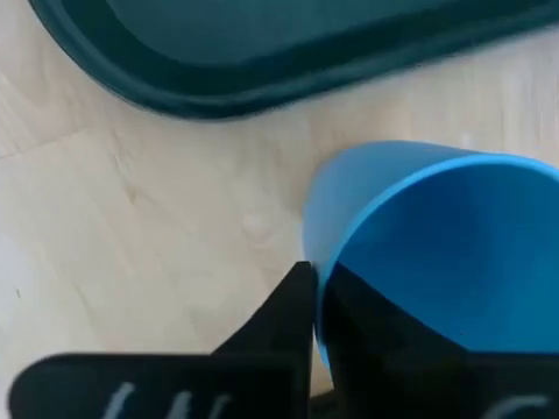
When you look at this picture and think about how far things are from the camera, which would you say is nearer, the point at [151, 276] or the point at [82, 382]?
the point at [82, 382]
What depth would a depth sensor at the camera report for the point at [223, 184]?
17.5 cm
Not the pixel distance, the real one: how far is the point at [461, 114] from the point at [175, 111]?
12.8 cm
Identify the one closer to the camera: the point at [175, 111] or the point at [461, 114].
the point at [175, 111]
